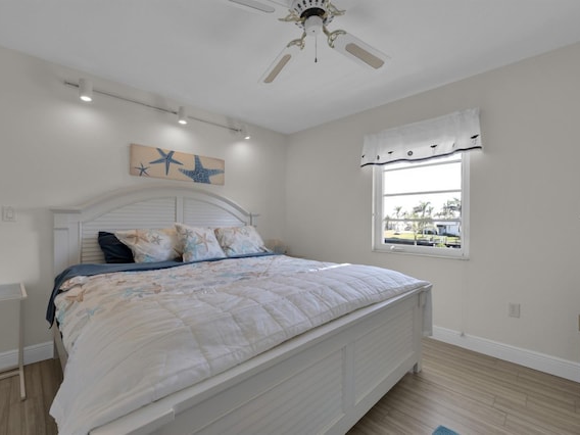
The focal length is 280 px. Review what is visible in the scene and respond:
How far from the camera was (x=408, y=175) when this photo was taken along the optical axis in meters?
2.97

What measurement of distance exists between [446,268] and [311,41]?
90.4 inches

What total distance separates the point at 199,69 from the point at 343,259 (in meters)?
2.53

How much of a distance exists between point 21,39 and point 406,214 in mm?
3585

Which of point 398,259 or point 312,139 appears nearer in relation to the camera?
point 398,259

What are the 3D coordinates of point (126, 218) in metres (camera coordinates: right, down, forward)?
(-1.58, 0.00, 2.68)

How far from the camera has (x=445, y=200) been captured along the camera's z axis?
2.71 m

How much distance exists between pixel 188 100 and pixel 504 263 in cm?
342

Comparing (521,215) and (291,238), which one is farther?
(291,238)

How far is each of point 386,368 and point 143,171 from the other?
2.74 metres

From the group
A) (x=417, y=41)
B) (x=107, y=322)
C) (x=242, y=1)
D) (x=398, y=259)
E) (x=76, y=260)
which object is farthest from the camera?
(x=398, y=259)

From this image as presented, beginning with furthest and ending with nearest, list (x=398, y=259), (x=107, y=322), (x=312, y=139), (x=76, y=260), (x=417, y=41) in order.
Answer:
(x=312, y=139) → (x=398, y=259) → (x=76, y=260) → (x=417, y=41) → (x=107, y=322)

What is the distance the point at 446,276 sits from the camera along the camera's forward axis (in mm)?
2654

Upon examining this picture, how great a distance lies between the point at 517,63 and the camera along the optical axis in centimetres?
227

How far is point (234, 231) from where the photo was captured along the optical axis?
9.73ft

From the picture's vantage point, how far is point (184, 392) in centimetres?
80

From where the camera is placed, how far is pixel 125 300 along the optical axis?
1.26 meters

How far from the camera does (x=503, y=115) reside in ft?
7.65

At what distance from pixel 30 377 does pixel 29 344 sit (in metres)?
0.33

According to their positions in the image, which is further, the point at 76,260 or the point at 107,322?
the point at 76,260

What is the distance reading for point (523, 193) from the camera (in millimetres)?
2250

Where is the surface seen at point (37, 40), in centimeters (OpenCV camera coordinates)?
(-186, -131, 205)

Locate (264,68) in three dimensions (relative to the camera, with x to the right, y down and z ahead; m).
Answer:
(-0.22, -1.28, 2.40)
